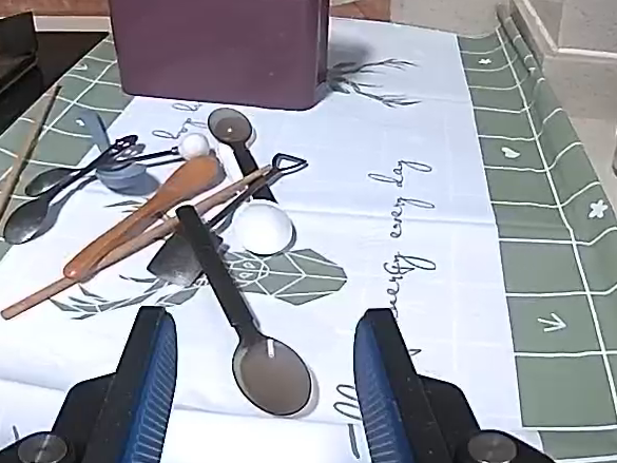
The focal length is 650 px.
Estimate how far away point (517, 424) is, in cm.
26.4
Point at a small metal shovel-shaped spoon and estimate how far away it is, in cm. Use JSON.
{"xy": [269, 368], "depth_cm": 29.3}
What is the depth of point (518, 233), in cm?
39.0
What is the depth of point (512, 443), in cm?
7.6
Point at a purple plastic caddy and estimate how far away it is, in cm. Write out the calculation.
Pixel: (223, 31)
Edges: (113, 28), (326, 36)
Size in pixels = √((326 - 113)² + (36 - 28)²) = 213 px
Physical size ≈ 18.5 cm
Distance = focal length × physical size / size in pixels = 650 × 18.5 / 213 = 56.5 cm
